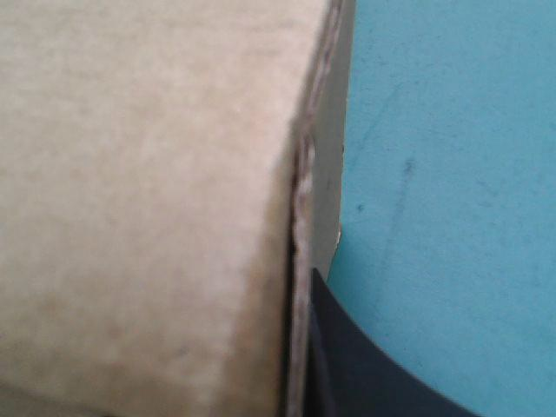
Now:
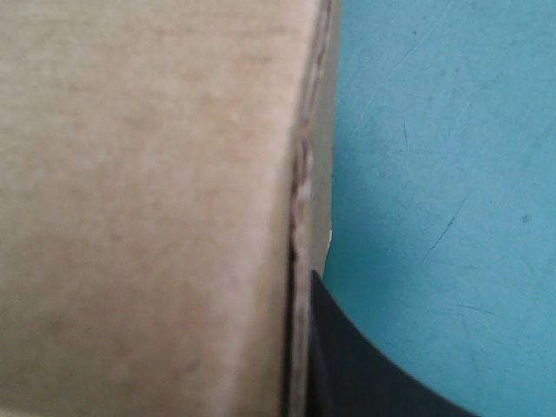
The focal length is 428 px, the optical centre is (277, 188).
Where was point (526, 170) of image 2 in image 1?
[352, 171]
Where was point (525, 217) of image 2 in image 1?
[357, 209]
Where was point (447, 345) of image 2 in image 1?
hidden
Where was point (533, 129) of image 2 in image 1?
[352, 138]
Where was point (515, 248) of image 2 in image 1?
[354, 236]
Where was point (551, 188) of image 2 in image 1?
[374, 181]
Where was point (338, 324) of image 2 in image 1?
on the gripper
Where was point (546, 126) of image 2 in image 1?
[362, 135]
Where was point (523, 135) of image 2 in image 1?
[345, 145]
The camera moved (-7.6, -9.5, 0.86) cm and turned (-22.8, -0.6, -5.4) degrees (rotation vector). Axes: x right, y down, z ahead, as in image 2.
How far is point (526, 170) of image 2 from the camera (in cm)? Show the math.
In image 1: (352, 171)
Lens distortion: small
With the camera's turn undone = (352, 171) rotated by (22.8, 0.6, 5.4) degrees = (374, -4)
Disparity in y = -4 − 170 = -174 px
Pixels from centre = -4 − 188 = -192 px
Depth = (focal length × move down − pixels from centre × move ahead) / disparity = (428 × (-9.5) − (-192) × 0.86) / (-174) = (-4066 − (-165.12)) / (-174) = -3900.88 / (-174) = 22.4 cm
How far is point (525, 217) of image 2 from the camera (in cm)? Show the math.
In image 1: (357, 209)
Lens distortion: small
With the camera's turn undone = (357, 209) rotated by (22.8, 0.6, 5.4) degrees = (373, 41)
Disparity in y = 41 − 217 = -176 px
Pixels from centre = 41 − 188 = -147 px
Depth = (focal length × move down − pixels from centre × move ahead) / disparity = (428 × (-9.5) − (-147) × 0.86) / (-176) = (-4066 − (-126.42)) / (-176) = -3939.58 / (-176) = 22.4 cm
